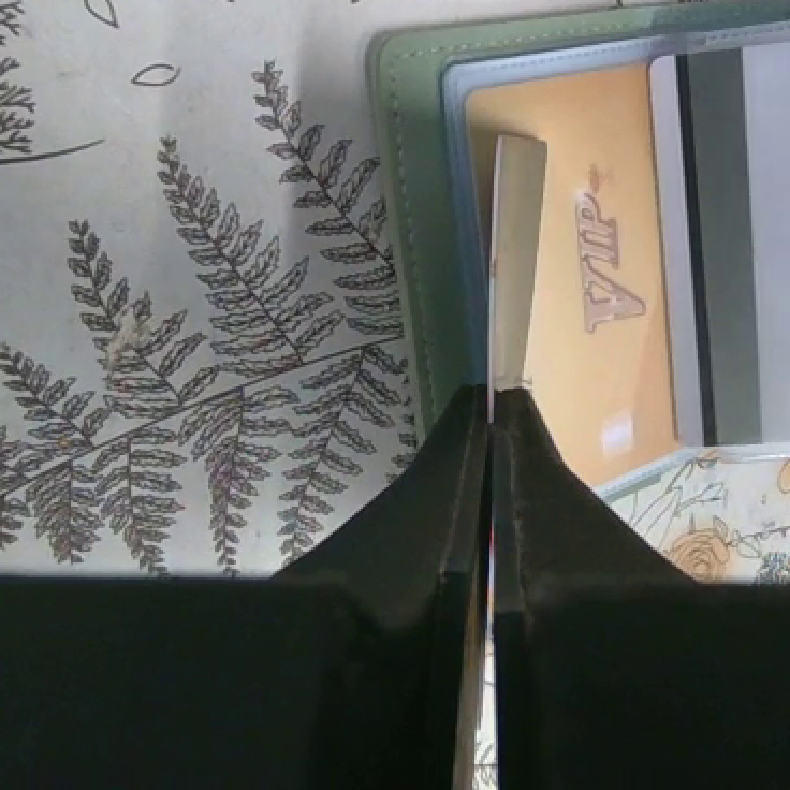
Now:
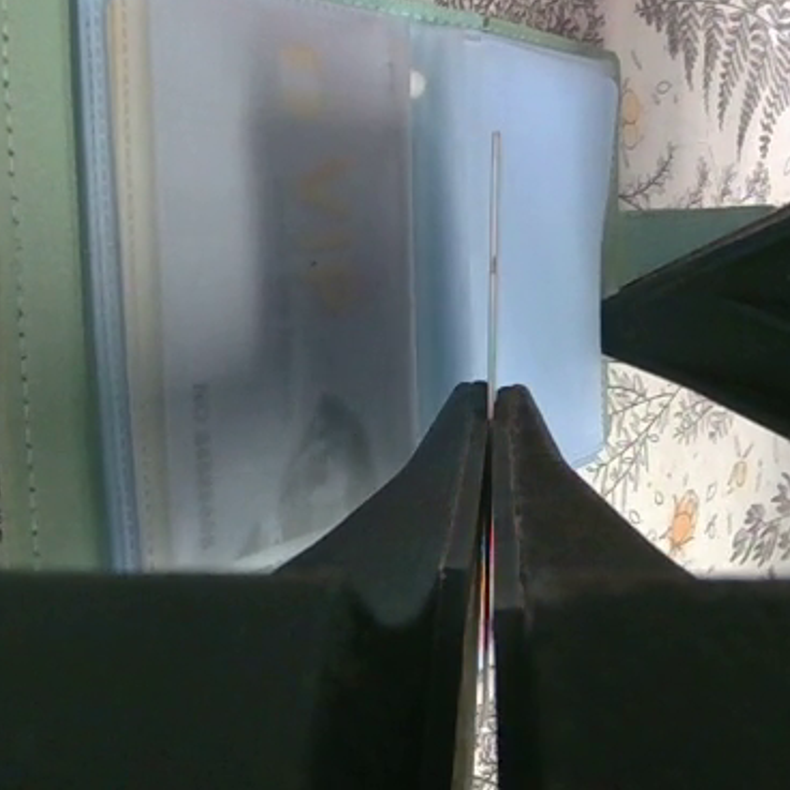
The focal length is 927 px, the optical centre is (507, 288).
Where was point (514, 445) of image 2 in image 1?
on the gripper
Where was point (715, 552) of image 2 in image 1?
out of view
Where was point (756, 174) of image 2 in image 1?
out of view
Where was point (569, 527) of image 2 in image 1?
on the gripper
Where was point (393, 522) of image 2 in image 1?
on the gripper
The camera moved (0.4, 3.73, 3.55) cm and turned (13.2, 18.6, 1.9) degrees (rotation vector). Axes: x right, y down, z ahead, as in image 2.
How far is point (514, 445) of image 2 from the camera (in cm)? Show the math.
In image 1: it moves with the camera, so can't triangulate
Depth by eye ~ 11.5 cm
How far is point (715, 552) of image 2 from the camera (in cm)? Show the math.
In image 1: out of view, so can't triangulate
Depth by eye ~ 32.1 cm
